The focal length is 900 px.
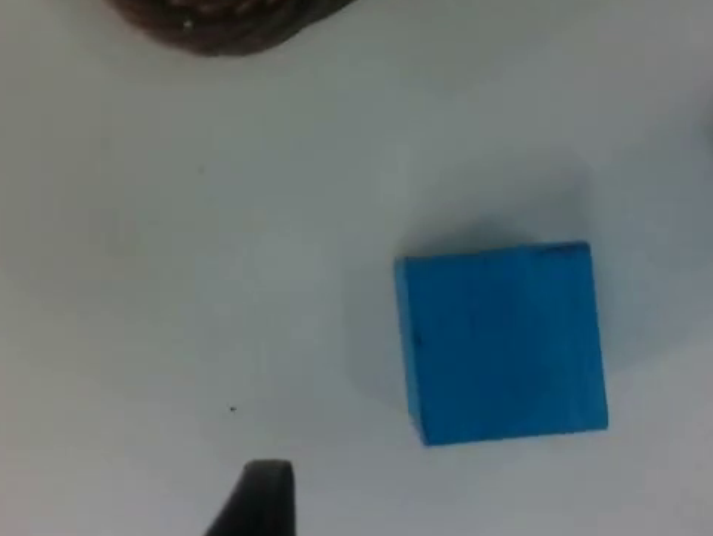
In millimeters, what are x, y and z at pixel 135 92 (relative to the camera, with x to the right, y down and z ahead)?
(-71, -56, 290)

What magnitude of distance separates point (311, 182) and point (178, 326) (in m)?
0.063

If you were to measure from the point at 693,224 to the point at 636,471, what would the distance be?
7.9 centimetres

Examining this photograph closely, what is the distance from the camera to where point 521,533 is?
0.289 metres

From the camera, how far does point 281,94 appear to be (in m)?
0.290

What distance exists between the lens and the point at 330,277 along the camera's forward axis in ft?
0.949

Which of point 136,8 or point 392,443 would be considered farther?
point 392,443

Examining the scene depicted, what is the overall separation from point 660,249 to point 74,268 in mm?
186

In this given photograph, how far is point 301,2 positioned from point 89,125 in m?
0.096

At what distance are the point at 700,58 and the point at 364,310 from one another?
13.1cm

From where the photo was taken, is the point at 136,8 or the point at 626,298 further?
the point at 626,298

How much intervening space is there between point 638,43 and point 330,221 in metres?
0.111

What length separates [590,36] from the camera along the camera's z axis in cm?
29.0

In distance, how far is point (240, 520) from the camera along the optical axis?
0.096m

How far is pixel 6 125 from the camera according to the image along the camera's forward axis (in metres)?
0.289

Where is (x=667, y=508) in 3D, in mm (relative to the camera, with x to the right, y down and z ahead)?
(97, 75, 289)

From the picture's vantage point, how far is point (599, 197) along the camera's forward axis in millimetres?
290

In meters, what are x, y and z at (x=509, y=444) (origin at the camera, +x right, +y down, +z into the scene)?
(0.048, 0.056, 0.289)

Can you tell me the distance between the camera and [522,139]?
29.0cm

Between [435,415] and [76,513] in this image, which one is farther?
[76,513]

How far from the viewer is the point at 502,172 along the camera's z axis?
290 mm
